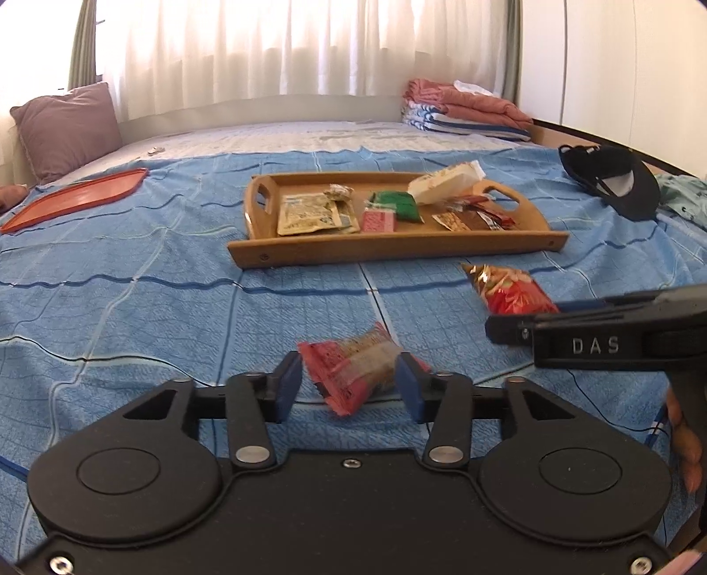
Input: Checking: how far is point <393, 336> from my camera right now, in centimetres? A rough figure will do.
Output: ~21 cm
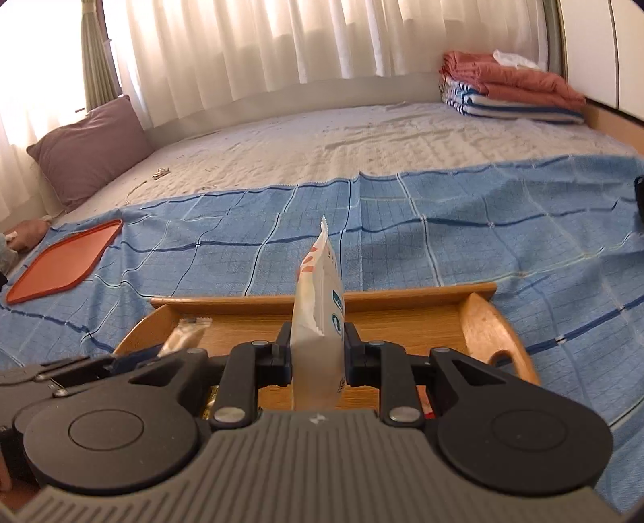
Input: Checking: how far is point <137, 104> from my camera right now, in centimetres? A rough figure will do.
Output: ~126 cm
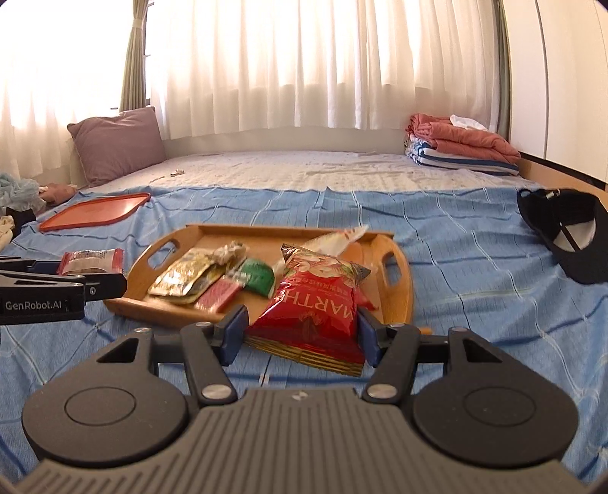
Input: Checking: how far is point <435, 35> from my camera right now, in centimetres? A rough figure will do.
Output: ~117 cm
